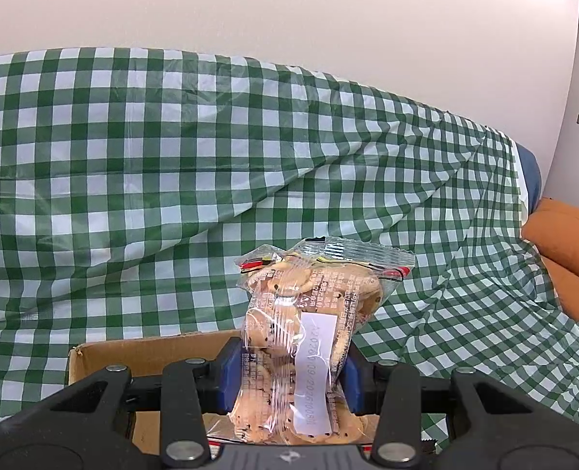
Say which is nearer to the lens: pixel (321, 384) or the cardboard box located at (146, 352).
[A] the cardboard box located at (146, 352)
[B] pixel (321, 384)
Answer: B
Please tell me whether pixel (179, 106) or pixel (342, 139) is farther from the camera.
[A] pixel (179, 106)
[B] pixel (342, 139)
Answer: B
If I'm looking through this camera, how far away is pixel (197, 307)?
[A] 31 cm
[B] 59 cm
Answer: B
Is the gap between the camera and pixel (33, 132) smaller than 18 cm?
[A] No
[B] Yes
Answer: A
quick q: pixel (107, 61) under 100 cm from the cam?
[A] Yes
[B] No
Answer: A
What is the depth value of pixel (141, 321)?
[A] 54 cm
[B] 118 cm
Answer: A
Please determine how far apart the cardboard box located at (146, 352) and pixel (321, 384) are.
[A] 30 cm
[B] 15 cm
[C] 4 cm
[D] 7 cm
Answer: A
